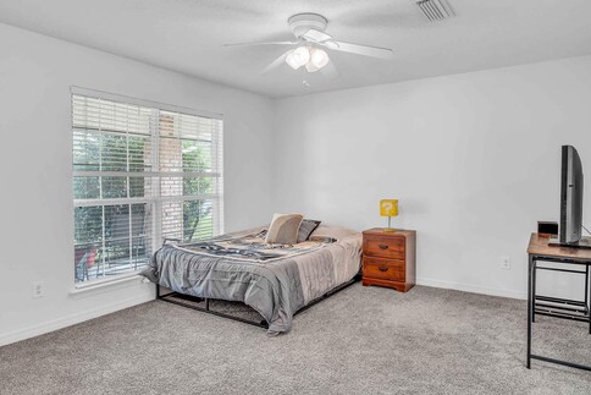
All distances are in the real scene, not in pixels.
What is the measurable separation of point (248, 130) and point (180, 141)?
3.77 feet

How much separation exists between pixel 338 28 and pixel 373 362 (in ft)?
8.19

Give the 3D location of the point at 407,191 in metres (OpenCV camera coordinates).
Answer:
(1.38, -0.08, 4.89)

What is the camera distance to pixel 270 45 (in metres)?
3.55

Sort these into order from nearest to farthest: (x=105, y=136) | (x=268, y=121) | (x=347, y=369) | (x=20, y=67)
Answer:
(x=347, y=369)
(x=20, y=67)
(x=105, y=136)
(x=268, y=121)

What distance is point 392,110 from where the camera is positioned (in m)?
4.94

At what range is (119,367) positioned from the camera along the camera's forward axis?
2813mm

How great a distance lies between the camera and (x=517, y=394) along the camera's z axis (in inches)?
92.0

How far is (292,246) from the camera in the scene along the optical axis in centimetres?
452

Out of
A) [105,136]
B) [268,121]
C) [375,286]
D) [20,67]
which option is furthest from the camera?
[268,121]

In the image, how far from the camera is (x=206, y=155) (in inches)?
198

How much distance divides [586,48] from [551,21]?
947 millimetres

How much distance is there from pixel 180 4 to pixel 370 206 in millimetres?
3331

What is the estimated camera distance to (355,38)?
3368mm

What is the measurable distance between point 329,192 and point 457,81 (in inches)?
84.2

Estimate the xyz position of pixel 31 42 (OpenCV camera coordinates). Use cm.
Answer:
(-217, -128, 336)

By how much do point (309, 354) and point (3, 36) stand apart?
11.1 feet

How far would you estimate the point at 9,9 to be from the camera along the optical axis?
9.56 feet

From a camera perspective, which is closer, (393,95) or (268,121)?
(393,95)

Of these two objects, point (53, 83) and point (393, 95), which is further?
point (393, 95)

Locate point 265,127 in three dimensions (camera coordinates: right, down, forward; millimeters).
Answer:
(-429, -1017, 5863)

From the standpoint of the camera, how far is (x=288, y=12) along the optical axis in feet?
9.25
